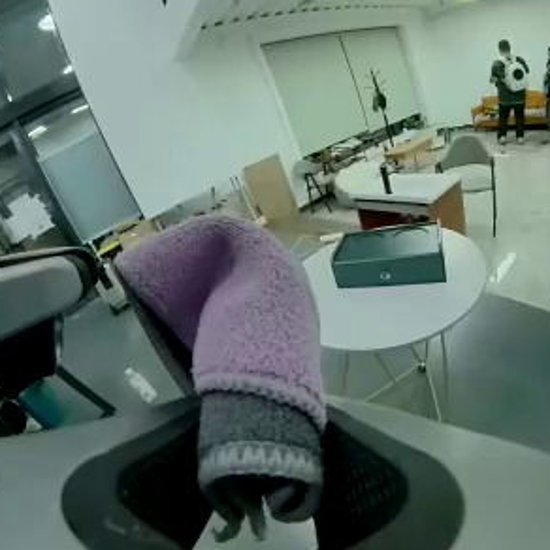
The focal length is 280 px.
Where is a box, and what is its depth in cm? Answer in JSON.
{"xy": [390, 255], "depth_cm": 58.3}
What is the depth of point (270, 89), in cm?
382.6
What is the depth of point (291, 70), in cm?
400.1
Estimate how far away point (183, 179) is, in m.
3.572
